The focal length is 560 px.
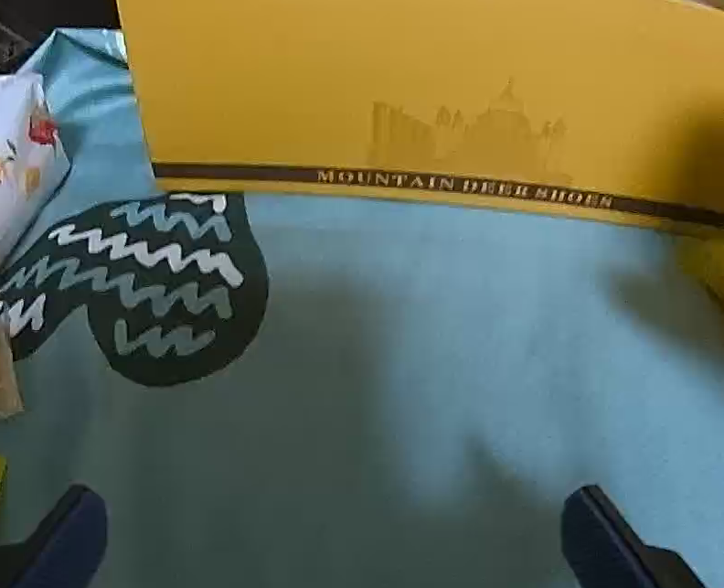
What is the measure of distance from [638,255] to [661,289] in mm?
24

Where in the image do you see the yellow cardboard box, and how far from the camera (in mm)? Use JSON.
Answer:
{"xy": [470, 85], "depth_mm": 226}

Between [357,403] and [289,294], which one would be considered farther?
[289,294]

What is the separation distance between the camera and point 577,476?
0.161 meters

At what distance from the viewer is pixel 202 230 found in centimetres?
25.6

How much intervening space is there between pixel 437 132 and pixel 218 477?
0.562 feet

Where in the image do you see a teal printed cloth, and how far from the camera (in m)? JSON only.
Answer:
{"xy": [378, 388], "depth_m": 0.189}

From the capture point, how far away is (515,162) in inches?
9.85

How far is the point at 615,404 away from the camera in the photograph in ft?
0.598

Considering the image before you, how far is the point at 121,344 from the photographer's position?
0.202m

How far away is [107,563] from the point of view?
13.7 centimetres

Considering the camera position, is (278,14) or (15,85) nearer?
(278,14)

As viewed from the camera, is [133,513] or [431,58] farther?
[431,58]

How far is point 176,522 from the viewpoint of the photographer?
14.9 cm

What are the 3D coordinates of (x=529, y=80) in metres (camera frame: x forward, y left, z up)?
(0.221, -0.072, 0.091)

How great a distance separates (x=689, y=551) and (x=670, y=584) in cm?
9.2

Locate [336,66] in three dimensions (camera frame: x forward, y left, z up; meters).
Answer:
(0.227, 0.010, 0.098)

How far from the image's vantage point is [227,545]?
14.4 centimetres

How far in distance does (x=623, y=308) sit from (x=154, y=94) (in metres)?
0.232
